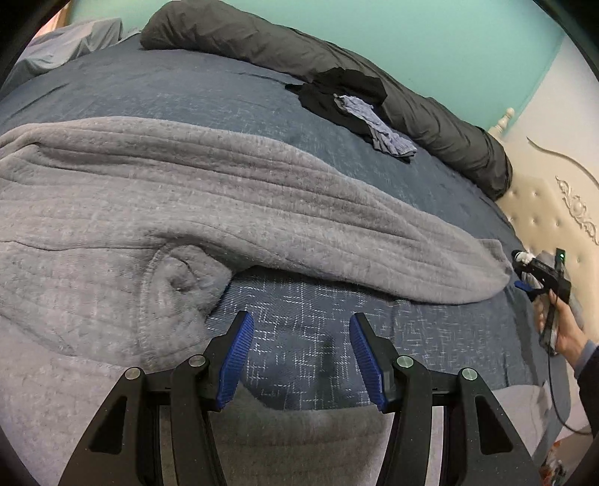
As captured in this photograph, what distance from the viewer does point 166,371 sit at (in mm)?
72

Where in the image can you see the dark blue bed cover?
(374,322)

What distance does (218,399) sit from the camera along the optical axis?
63 millimetres

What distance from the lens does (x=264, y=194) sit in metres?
0.151

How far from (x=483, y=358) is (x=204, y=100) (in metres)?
0.556

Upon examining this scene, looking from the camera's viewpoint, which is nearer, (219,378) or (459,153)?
(219,378)

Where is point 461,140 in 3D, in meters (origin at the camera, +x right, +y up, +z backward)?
(0.701, 0.503, -0.736)

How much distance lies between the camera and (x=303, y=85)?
1.585 ft

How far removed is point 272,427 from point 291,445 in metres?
0.014

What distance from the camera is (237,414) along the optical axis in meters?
0.087

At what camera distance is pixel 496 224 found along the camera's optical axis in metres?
0.678

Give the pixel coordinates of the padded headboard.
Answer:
(543, 209)

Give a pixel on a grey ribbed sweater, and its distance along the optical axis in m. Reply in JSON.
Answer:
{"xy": [157, 209], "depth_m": 0.113}

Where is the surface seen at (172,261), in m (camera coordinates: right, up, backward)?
(-0.068, -0.004, -0.110)

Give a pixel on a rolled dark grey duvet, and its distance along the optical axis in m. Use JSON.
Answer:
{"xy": [349, 60], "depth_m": 0.606}

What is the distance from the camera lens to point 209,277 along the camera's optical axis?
122mm

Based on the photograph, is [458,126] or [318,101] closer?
[318,101]

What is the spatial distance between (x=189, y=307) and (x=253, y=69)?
2.309 ft

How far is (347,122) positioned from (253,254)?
479 millimetres

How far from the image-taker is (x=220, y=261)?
0.129 meters

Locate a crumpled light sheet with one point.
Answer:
[67,45]

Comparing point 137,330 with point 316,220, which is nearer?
point 137,330
